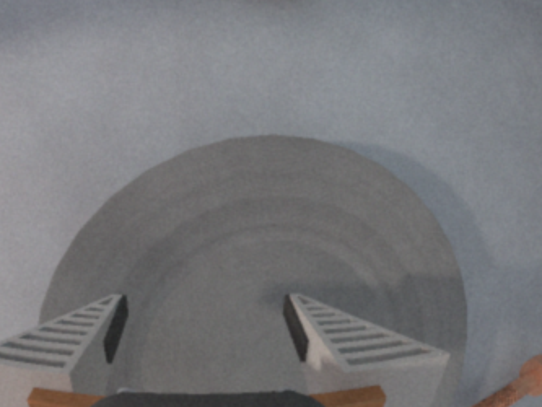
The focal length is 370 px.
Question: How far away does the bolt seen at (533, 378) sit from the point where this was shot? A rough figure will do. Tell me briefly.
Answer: Estimated at 21 centimetres.

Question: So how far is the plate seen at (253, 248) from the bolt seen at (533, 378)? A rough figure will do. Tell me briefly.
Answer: Somewhere around 23 centimetres.

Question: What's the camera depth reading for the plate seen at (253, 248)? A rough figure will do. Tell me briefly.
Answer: Looks like 18 centimetres.

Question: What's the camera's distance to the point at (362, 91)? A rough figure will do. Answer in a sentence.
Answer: The point at (362, 91) sits about 21 centimetres away.

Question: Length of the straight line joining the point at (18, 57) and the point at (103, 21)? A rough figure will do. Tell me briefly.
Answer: approx 5 centimetres

